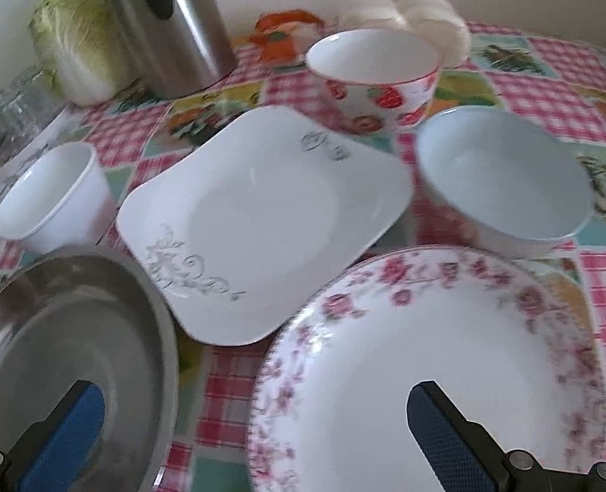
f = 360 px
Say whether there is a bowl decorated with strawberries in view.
Yes, there is.

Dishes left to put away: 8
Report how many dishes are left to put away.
There are 8 dishes left to put away.

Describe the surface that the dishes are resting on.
They are on a colourful patterned cloth with pink and white checks.

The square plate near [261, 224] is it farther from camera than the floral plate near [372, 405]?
Yes

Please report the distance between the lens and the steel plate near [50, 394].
~19.0 centimeters

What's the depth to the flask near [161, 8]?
~27.8 centimeters

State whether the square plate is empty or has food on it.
The square plate is empty.

